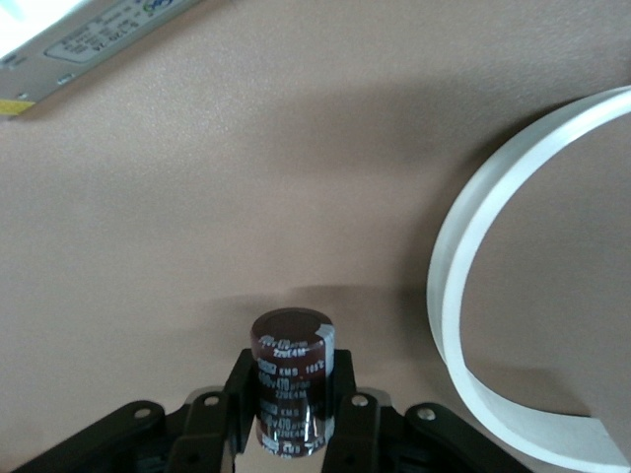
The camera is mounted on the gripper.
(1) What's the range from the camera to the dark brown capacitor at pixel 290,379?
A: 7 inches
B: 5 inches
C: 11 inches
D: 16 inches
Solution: B
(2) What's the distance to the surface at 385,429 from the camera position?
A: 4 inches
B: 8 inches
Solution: A
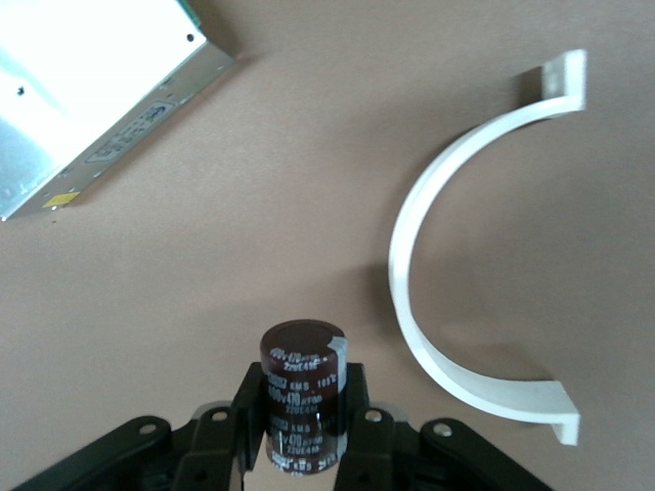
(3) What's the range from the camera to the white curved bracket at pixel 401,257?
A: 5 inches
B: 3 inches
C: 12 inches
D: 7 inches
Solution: D
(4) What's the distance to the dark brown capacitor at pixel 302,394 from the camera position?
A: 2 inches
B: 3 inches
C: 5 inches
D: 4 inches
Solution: C
